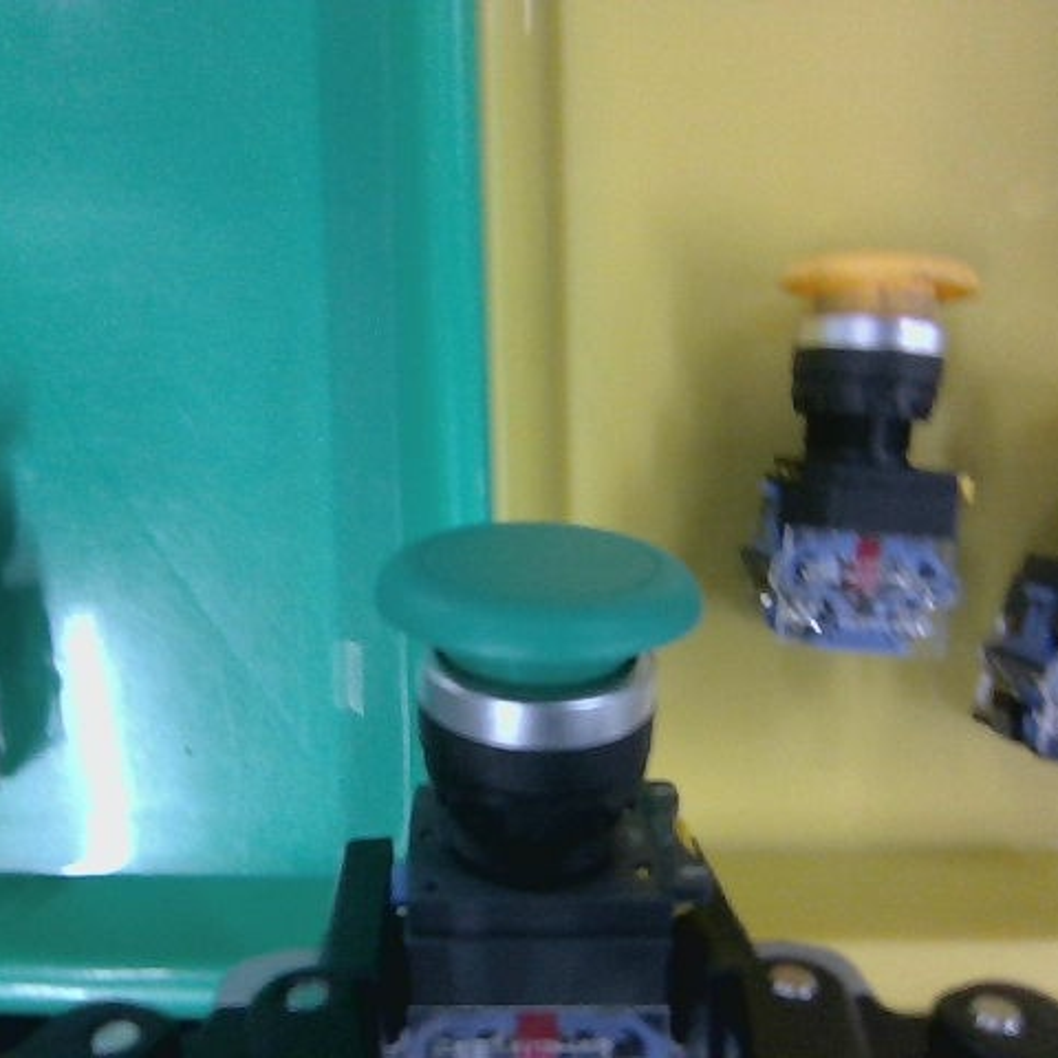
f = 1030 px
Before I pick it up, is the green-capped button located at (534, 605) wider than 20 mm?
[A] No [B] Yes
B
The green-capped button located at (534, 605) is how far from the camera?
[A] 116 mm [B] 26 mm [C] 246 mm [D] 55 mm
A
